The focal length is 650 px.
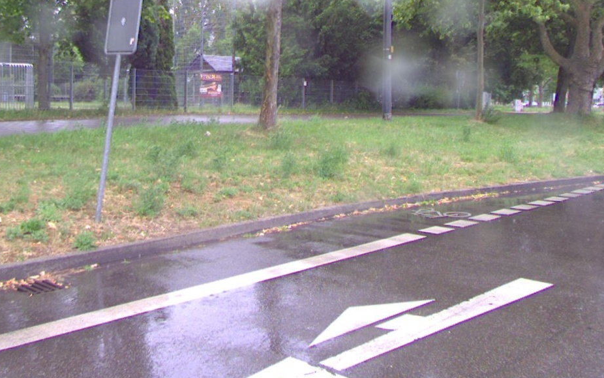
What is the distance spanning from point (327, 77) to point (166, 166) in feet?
75.2

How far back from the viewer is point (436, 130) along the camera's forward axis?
1866 centimetres

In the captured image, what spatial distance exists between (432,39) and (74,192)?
109 feet

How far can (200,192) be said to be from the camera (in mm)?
8669

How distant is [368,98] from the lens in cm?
3351

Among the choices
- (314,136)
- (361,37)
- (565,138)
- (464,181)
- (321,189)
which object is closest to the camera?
(321,189)

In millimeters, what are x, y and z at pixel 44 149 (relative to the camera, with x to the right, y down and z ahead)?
(-4229, -590, 10166)

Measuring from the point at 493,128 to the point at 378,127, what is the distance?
5.41 m

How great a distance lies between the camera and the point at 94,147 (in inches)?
422

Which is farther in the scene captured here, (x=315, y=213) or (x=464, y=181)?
(x=464, y=181)

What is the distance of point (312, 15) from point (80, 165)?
2203 cm

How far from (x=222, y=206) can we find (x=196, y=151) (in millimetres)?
2963

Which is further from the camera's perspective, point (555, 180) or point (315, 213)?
point (555, 180)

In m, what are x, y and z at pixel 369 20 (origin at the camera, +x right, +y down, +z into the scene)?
(3.13, -7.57, 30.79)

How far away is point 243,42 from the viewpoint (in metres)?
29.4

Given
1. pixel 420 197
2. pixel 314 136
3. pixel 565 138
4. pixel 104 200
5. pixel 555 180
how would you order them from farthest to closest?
pixel 565 138 > pixel 314 136 > pixel 555 180 > pixel 420 197 > pixel 104 200

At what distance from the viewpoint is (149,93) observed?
75.3ft

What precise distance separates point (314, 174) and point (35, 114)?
9912mm

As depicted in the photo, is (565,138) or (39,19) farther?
(565,138)

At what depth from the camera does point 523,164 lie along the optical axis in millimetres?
14122

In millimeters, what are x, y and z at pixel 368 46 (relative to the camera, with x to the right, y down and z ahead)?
(3193, -6657, 31978)

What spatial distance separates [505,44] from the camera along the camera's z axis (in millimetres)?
53541

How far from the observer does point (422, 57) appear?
1641 inches
